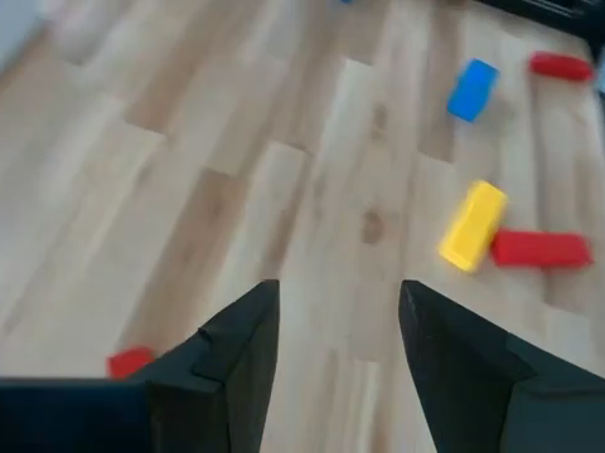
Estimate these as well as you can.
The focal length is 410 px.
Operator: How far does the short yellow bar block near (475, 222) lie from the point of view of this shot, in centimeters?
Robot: roughly 35.8 cm
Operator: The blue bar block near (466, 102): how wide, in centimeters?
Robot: roughly 3.5 cm
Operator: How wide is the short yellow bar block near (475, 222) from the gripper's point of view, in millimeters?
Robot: roughly 35 mm
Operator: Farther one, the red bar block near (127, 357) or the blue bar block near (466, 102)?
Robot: the blue bar block
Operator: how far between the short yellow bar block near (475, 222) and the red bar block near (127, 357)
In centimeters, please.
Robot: roughly 29.3 cm
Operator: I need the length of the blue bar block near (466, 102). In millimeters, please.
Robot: roughly 67 mm
